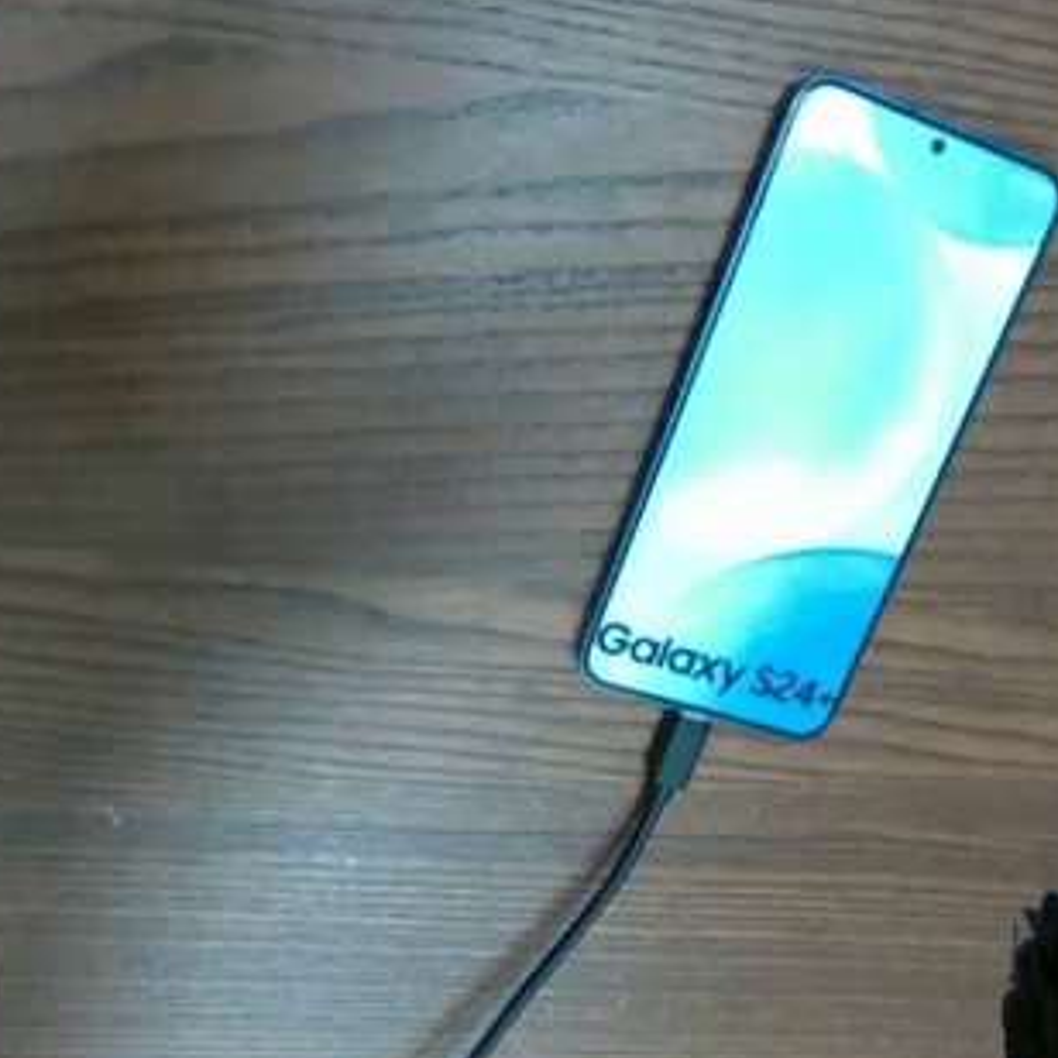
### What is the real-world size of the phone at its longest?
16.1 cm

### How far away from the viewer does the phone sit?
27.4 cm

